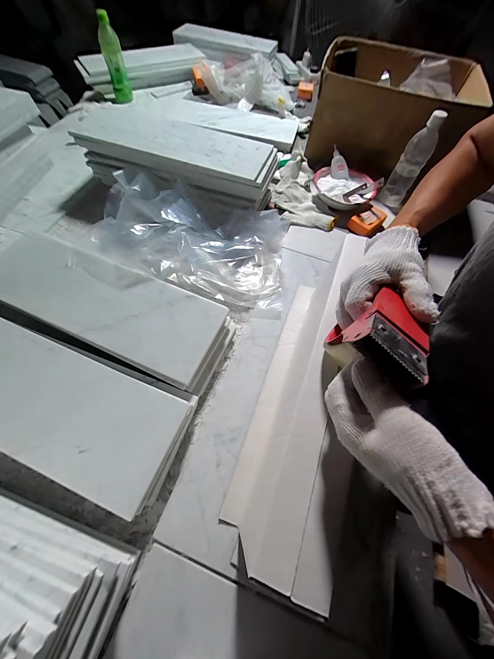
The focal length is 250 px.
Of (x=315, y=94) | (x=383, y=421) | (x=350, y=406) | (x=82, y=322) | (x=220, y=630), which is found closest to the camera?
(x=383, y=421)

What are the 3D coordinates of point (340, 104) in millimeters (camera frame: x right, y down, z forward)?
(254, -610, 666)

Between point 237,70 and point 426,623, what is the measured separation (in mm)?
2209

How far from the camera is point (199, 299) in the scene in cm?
45.9

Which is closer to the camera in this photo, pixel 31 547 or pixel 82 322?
pixel 31 547

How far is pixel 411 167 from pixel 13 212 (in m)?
1.026

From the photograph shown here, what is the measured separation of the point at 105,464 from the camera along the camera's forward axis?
333 millimetres

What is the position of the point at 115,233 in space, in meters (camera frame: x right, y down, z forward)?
(-0.297, -0.218, 0.558)

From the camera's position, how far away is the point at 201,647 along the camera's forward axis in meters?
0.303

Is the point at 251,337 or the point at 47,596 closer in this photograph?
the point at 47,596

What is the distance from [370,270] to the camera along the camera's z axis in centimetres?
26.0

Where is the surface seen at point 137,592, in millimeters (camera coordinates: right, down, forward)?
(-146, 350, 328)

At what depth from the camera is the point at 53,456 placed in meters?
0.332

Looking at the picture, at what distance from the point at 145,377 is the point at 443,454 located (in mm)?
395

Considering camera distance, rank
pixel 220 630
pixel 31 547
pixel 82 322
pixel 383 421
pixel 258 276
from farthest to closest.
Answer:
pixel 258 276 → pixel 82 322 → pixel 220 630 → pixel 31 547 → pixel 383 421

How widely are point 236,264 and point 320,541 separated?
20.23 inches

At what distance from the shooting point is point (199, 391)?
0.437 metres

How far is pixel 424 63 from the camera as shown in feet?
2.360

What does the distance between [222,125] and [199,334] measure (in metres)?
0.823

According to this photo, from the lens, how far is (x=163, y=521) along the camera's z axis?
36.1 cm

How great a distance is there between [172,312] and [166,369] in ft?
0.350

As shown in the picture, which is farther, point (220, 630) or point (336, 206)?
point (336, 206)

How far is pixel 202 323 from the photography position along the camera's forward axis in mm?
437
